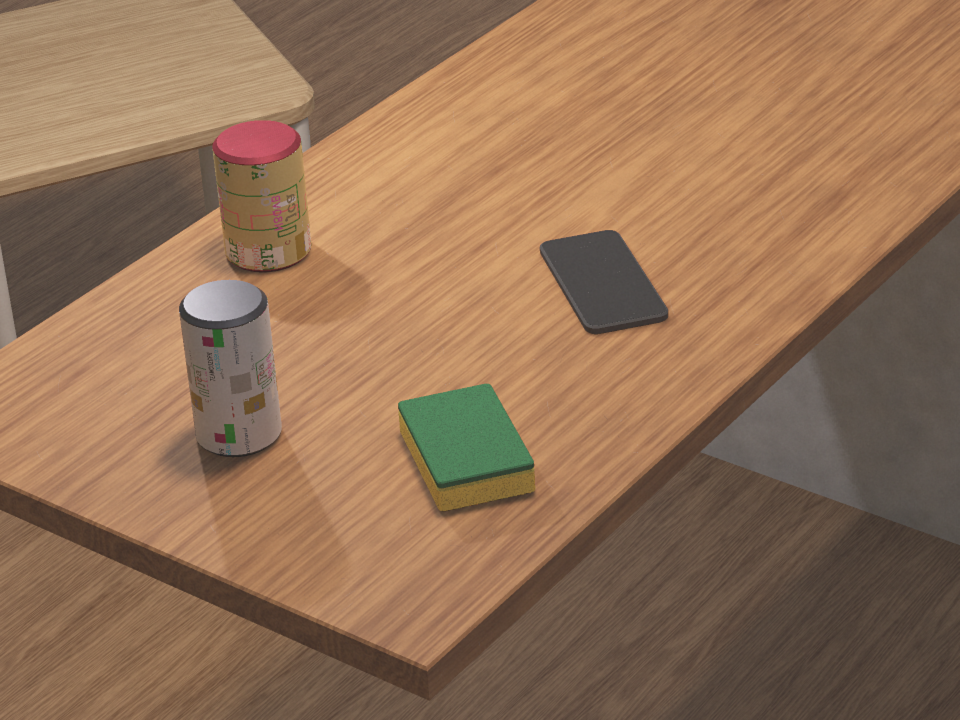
Operator: Are the camera and the can at (262, 195) more than 400cm apart? Write 1 for yes and 0 for no.
Robot: 0
Operator: What depth does the camera see the sponge at (466, 447) at? A rough figure will do. Tell me briefly.
Robot: About 190cm from the camera.
Operator: How far into the scene is the phone at (603, 282), counting from the camera? A rough figure will do. Answer in a sentence.
Robot: The phone at (603, 282) sits about 212cm away.
Operator: For the log: distance between the phone at (603, 282) and the surface at (208, 198)? A rough figure will do. Tell me briefly.
Robot: Roughly 141cm.
Operator: Which one is farther, camera-wise: the surface at (208, 198) or the surface at (245, 448)? Answer in a sentence.
Robot: The farther one is the surface at (208, 198).
Operator: From this vantage point, how far off is the surface at (614, 296)? A rough figure will do. Tell me briefly.
Robot: Close to 210cm.
Operator: The can at (262, 195) from the sponge at (466, 447), distance? A rough figure will do. Answer in a sentence.
Robot: It comes to 35cm.
